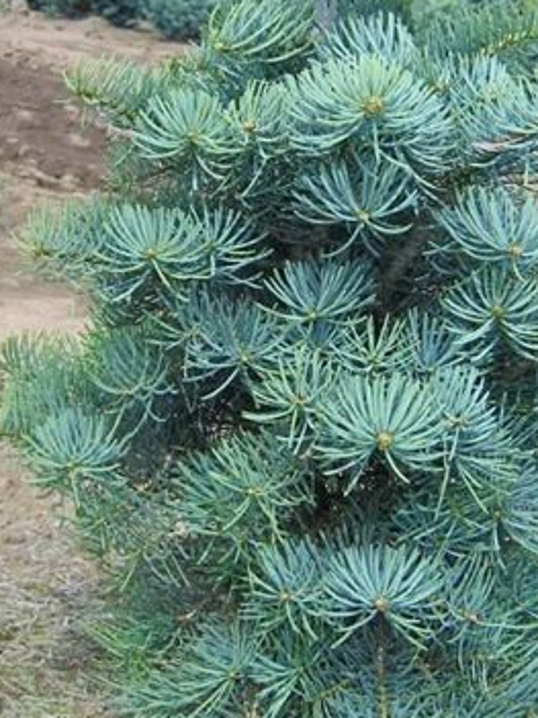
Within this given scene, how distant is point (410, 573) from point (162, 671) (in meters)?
0.59

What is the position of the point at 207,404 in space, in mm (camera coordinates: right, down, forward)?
(-120, 87, 2817)

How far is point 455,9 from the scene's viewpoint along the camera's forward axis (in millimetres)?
2890

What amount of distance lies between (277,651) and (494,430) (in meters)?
0.55

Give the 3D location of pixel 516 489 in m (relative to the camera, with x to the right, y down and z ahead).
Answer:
(0.45, 0.24, 2.61)

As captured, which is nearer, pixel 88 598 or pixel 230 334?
pixel 230 334

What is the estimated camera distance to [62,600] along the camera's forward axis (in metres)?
3.56

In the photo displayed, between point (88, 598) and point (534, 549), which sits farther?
point (88, 598)

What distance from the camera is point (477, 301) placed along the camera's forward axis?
2563mm

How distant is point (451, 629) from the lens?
103 inches

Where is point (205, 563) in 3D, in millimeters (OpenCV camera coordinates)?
(-121, 393, 2796)

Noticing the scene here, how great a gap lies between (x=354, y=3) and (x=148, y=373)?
32.7 inches

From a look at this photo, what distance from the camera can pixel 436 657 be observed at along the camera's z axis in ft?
8.79

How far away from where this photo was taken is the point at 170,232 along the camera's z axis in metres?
2.55

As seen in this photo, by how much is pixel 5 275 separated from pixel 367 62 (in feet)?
12.5

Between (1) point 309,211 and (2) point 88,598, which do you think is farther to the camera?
(2) point 88,598

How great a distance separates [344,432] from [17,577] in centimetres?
156

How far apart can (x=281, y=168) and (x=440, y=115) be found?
306mm

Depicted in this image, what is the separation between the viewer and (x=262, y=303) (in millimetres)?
2716

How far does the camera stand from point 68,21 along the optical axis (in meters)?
16.1

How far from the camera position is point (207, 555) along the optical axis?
2.64 meters
